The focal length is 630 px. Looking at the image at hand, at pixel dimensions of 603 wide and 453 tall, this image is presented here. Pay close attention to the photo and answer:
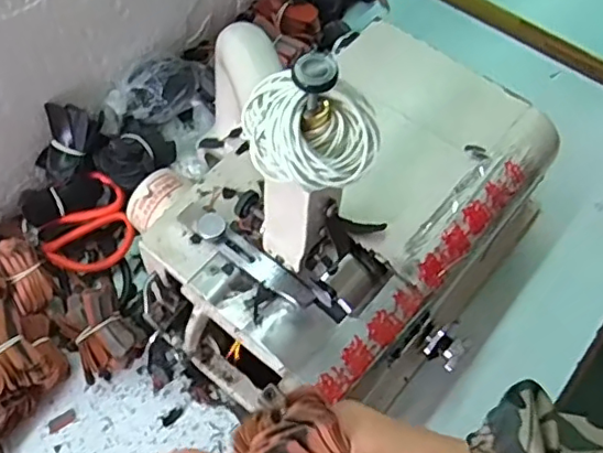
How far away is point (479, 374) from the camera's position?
62.4 centimetres

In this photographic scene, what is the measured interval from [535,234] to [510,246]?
0.04 metres

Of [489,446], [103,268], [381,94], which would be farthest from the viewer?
[103,268]

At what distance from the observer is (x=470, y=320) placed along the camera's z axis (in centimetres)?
64.6

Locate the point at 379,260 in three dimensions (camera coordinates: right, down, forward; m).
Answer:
(0.063, 0.028, 0.516)

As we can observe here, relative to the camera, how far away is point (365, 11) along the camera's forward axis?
853 mm

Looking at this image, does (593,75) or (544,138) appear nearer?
(544,138)

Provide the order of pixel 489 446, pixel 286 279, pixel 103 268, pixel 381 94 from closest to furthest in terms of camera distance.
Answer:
pixel 489 446 < pixel 286 279 < pixel 381 94 < pixel 103 268

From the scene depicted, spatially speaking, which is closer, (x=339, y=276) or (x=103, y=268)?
(x=339, y=276)

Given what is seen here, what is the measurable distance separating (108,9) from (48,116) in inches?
4.69

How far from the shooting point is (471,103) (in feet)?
1.96

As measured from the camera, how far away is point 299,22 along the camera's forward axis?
2.565ft

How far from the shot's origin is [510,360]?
2.095ft

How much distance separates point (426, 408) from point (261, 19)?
1.559 ft

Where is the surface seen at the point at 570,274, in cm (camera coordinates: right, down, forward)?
(28.6, 5.2, 68.8)

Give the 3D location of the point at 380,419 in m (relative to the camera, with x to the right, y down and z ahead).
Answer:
(0.045, 0.111, 0.364)

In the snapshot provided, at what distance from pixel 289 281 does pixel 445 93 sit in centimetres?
24.7

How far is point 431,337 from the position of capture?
59.0cm

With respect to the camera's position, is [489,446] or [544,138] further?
[544,138]

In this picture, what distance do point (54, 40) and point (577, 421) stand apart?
527mm

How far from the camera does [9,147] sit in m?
0.60

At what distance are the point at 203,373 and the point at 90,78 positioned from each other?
1.044 feet

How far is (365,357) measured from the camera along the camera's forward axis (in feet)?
1.58
